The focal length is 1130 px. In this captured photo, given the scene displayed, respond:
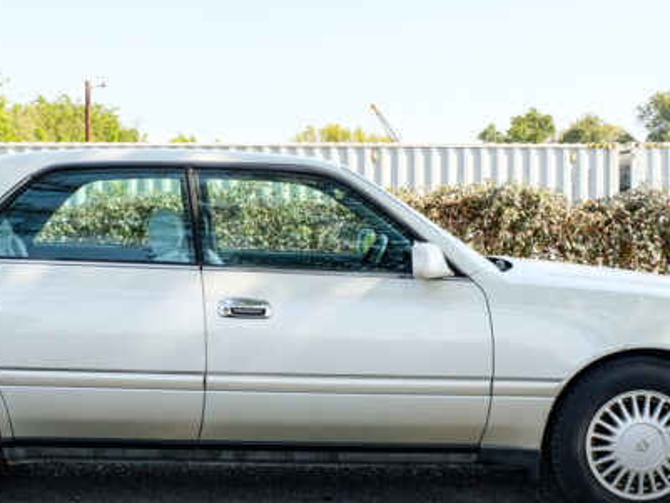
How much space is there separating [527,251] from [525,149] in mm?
3376

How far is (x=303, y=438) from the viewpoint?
15.4 feet

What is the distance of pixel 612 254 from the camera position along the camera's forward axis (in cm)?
1456

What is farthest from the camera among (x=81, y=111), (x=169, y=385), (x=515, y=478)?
(x=81, y=111)

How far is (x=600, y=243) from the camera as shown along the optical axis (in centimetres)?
1453

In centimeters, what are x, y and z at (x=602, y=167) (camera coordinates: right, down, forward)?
(398, -124, 1753)

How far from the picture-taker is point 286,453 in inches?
185

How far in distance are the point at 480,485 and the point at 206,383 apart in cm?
174

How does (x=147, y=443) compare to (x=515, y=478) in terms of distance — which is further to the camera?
(x=515, y=478)

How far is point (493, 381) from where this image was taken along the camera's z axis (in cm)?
473

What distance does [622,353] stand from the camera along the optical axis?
16.1 feet

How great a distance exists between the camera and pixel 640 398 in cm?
487

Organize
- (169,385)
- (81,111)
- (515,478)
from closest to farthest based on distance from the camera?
(169,385) < (515,478) < (81,111)

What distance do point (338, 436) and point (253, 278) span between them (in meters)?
0.75

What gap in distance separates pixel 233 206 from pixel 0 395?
130cm

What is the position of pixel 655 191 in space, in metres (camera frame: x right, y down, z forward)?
(4.01, -0.75, 14.78)

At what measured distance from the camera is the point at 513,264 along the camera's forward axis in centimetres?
527

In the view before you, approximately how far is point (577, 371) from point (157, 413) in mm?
1744

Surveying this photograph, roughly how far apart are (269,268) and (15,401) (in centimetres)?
119

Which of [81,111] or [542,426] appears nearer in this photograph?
[542,426]

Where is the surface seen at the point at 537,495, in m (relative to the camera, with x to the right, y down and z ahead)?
(0.95, 1.15, 5.43)

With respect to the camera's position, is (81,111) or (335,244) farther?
(81,111)

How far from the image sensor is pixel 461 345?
4.71 meters
